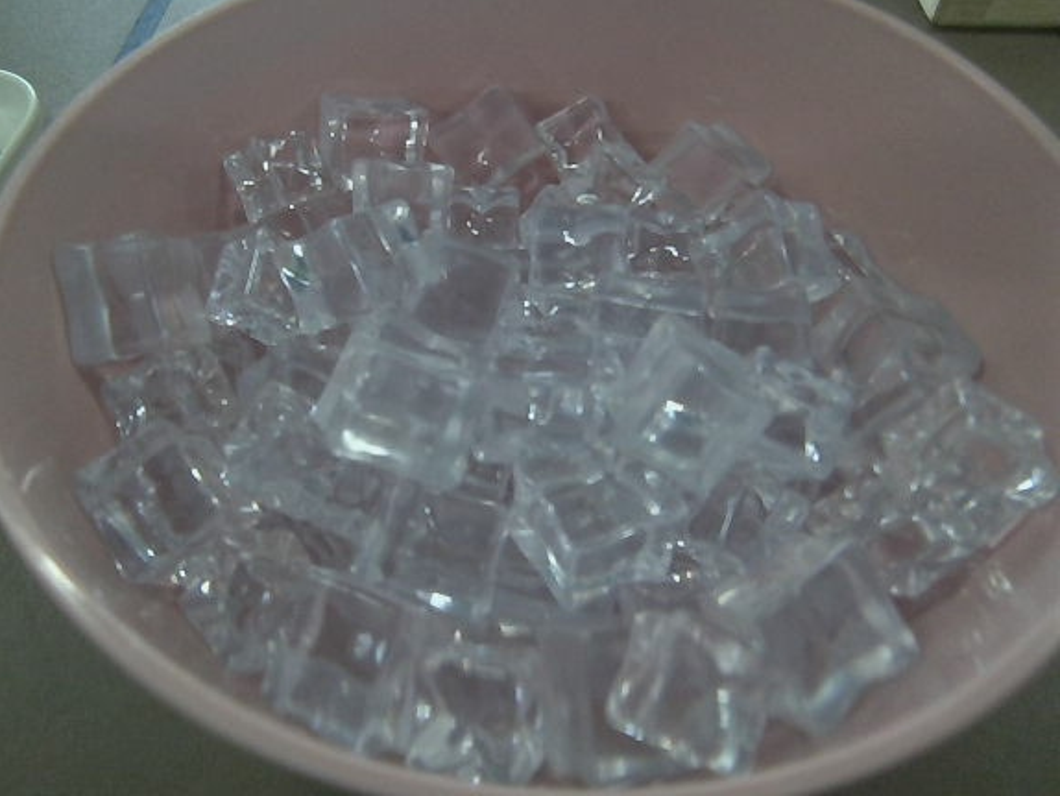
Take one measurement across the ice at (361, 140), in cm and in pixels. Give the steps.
Physical size ≈ 2.9 cm
Opposite edges: (320, 140), (427, 140)
Size in the image = 427 - 320 = 107 px
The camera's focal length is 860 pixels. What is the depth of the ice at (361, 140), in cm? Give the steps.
Distance from the camera = focal length × physical size / size in the image = 860 × 2.9 / 107 = 23.3 cm
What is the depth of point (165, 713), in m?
0.193
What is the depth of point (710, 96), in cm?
23.0
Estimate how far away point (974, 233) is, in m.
0.185
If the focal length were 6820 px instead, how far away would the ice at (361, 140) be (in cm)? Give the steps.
Distance from the camera = focal length × physical size / size in the image = 6820 × 2.9 / 107 = 184.8 cm
